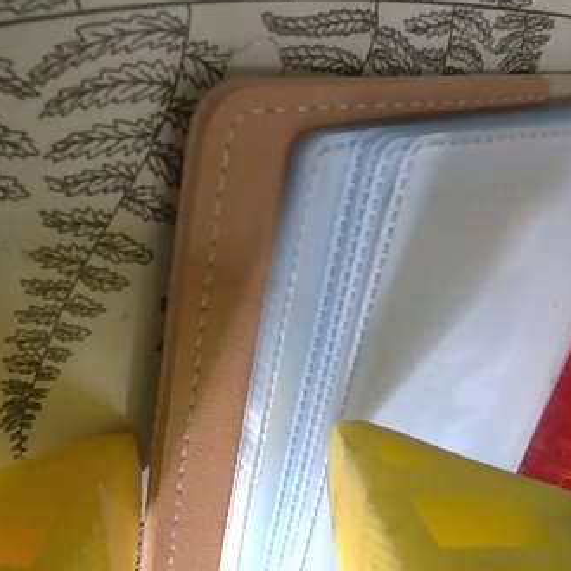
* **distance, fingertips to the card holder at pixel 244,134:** 0.047 metres
